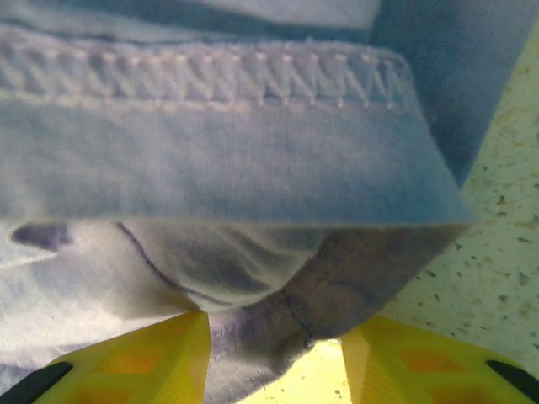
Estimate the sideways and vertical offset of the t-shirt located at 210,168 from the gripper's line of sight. I'd say 0.6 inches to the left and 1.9 inches up.
